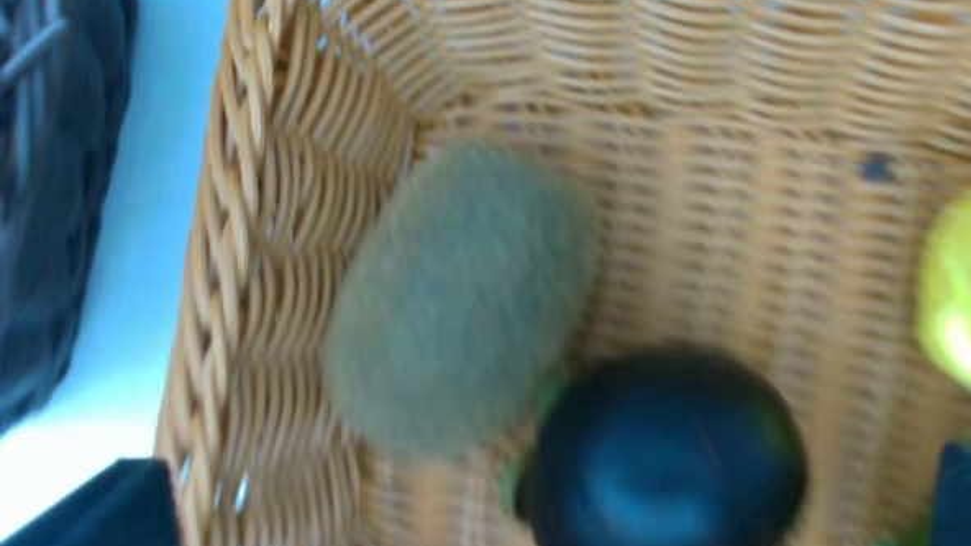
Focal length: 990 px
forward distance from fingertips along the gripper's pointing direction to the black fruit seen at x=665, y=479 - 6.7 centimetres.
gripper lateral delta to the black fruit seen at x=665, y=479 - 2.4 centimetres right.
